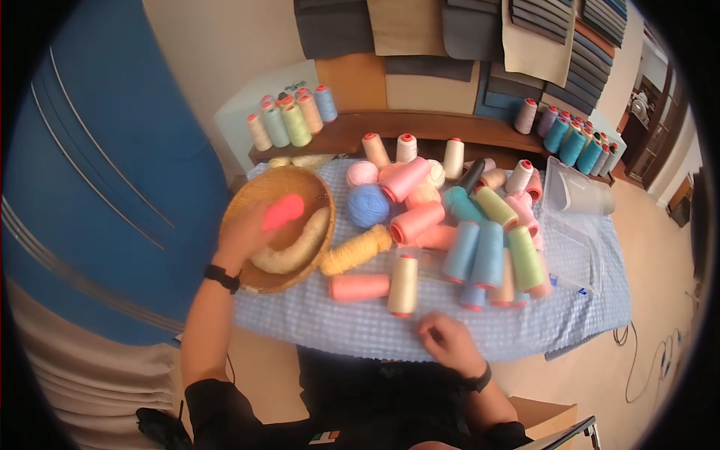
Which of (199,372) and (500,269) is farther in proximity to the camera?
(500,269)

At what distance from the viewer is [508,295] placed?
13.72 inches

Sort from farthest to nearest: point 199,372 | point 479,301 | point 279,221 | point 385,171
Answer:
point 385,171 → point 279,221 → point 479,301 → point 199,372

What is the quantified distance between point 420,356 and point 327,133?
23.08 inches

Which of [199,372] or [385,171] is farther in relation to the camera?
[385,171]

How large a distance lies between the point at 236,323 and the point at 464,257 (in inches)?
19.72

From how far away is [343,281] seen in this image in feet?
1.374

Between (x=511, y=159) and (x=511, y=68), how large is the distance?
0.258 m

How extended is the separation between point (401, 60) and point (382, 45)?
7.1cm

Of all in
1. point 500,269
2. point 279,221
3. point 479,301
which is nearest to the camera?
point 500,269

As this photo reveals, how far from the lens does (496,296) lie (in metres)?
0.357

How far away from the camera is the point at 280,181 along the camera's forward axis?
1.871 feet

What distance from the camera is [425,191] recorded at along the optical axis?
47.1 centimetres

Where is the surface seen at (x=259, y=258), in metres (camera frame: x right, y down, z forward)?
(-0.216, 0.072, 0.459)

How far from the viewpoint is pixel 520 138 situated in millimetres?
506

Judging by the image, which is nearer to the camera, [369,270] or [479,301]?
[479,301]

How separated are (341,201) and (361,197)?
5.13 inches

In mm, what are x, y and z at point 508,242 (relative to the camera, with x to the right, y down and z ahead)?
(276, 31, 366)

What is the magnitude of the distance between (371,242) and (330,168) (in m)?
0.286

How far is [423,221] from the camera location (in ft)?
1.339

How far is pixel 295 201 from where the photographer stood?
0.490m

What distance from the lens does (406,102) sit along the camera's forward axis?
608 millimetres

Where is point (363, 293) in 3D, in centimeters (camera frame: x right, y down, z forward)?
(0.6, 12.5, 41.5)
